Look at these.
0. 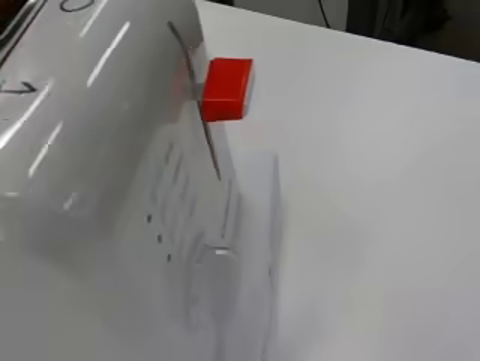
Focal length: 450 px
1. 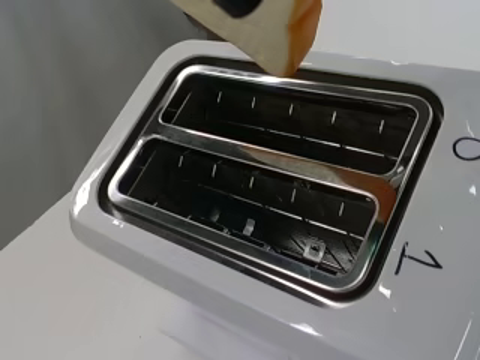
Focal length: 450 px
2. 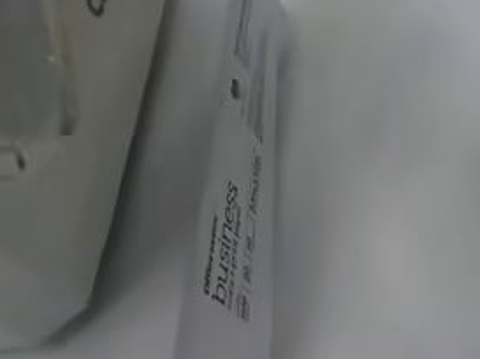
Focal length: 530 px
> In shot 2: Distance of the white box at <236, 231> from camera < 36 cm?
yes
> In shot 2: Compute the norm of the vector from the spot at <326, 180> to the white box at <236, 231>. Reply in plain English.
Straight line: 7 cm.
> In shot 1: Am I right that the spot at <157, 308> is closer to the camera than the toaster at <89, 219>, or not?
no
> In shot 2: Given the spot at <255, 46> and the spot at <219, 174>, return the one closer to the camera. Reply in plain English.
The spot at <219, 174>, by the look of it.
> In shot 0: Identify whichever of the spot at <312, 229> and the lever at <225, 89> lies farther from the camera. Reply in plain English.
The spot at <312, 229> is further.
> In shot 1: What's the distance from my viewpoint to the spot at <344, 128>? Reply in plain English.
The spot at <344, 128> sits about 23 cm away.
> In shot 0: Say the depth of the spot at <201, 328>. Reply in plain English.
It's 23 cm away.
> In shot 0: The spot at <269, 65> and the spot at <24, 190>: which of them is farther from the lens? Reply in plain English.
My answer is the spot at <269, 65>.
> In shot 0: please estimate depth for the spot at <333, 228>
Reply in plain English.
Depth: 39 cm.
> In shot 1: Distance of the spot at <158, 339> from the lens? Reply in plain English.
Roughly 47 cm from the viewpoint.
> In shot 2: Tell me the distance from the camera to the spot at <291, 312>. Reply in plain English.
Roughly 20 cm from the viewpoint.
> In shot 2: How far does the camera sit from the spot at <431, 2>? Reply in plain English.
That's 26 cm.
